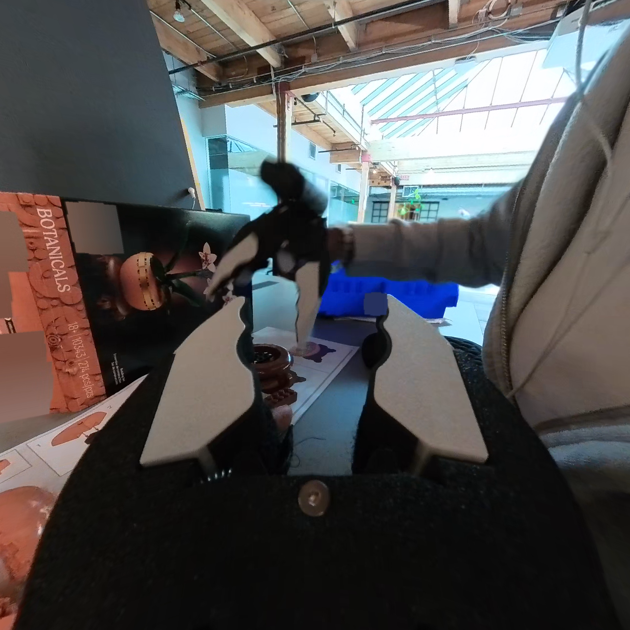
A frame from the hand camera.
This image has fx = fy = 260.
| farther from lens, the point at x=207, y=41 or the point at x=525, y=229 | the point at x=207, y=41 |
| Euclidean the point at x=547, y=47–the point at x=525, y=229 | 448 cm |
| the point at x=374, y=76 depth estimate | 356 cm |
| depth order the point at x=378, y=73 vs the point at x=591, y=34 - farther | the point at x=378, y=73 |
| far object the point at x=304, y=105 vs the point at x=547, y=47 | the point at x=304, y=105 |
